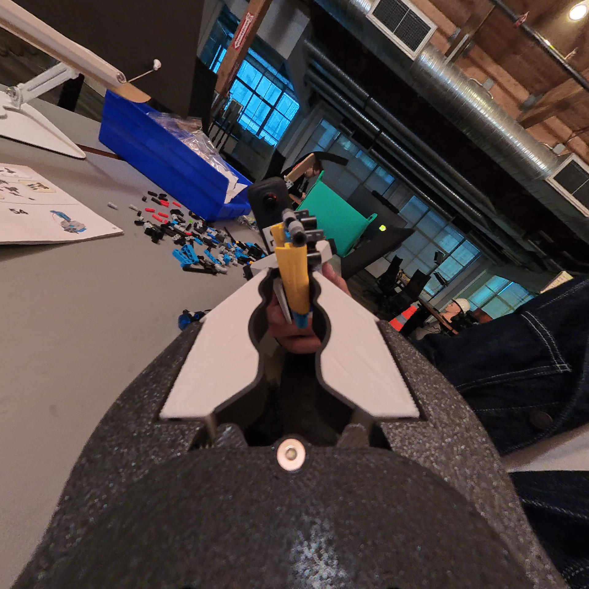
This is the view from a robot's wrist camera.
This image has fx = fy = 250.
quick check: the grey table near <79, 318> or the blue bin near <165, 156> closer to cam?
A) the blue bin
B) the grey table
B)
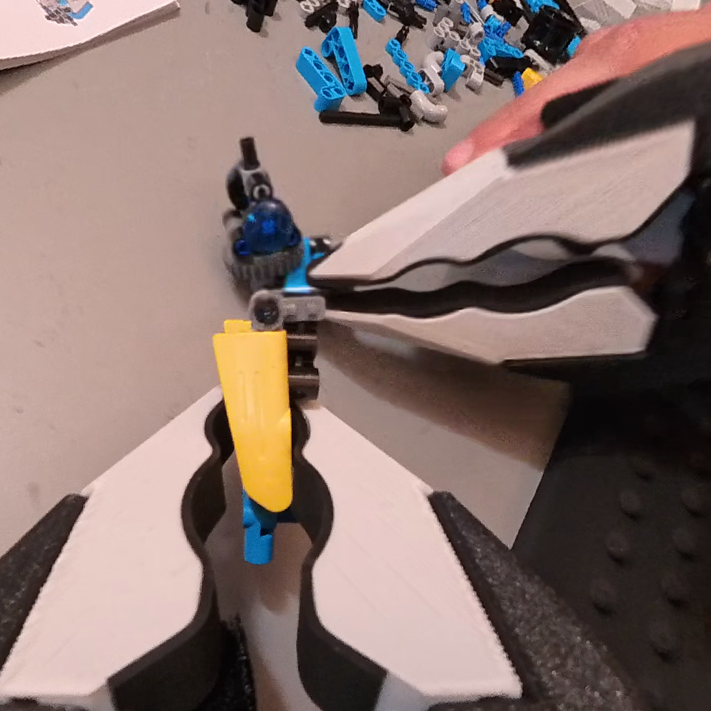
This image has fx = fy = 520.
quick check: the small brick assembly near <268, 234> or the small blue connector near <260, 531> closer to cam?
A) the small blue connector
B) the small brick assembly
A)
